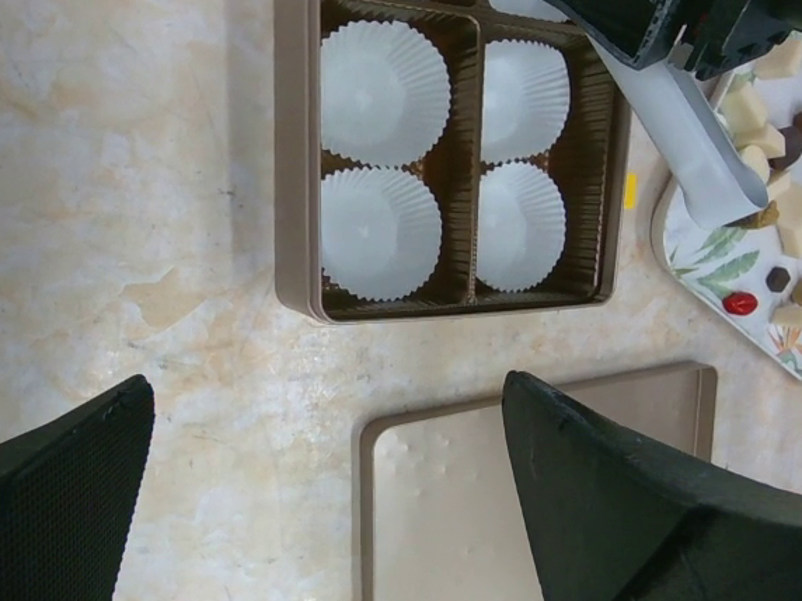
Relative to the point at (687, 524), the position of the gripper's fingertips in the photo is higher.
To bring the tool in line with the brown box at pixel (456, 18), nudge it right.
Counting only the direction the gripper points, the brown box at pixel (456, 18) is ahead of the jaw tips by 23.8cm.
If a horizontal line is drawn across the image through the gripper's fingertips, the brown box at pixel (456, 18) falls above it.
